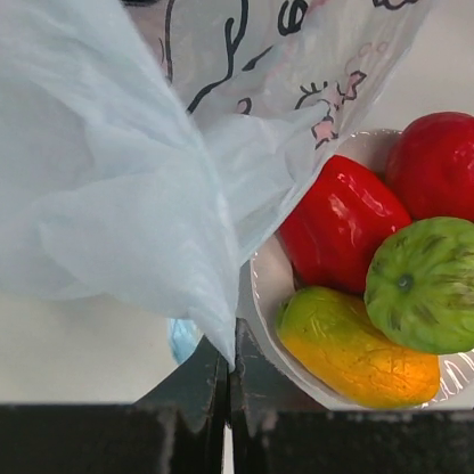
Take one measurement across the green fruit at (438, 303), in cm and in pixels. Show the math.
True size ≈ 7.0 cm
Opposite edges: (438, 218), (438, 353)
Apparent size = 353 - 218 = 135 px
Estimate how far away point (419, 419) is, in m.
0.03
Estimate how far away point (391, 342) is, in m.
0.26
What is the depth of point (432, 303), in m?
0.21
